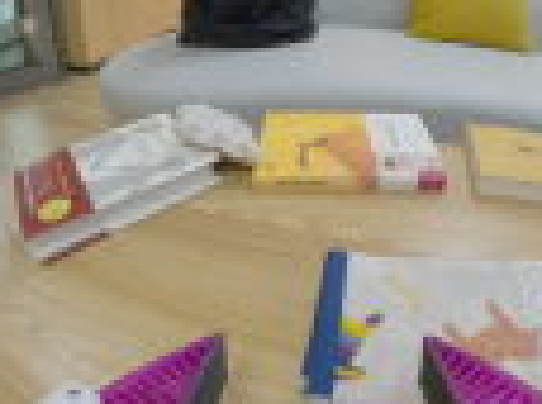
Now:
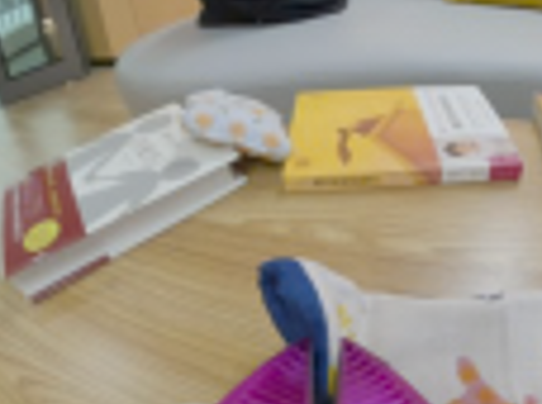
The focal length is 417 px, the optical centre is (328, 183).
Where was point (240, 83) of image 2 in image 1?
[214, 99]
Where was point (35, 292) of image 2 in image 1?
[45, 256]
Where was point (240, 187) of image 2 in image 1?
[218, 183]
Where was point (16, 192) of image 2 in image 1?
[26, 174]
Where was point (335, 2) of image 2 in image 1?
[305, 31]
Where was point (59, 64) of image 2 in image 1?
[36, 66]
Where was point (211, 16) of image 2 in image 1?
[191, 36]
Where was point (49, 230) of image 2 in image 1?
[61, 205]
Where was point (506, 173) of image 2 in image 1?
[432, 184]
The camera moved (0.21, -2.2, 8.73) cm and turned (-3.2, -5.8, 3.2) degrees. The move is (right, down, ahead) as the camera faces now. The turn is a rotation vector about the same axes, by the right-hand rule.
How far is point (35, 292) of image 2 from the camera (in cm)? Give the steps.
In image 1: (45, 256)
Lens distortion: too large to triangulate
Estimated depth ≈ 25.3 cm
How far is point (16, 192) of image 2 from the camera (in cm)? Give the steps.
In image 1: (26, 174)
Lens distortion: too large to triangulate
Estimated depth ≈ 31.4 cm
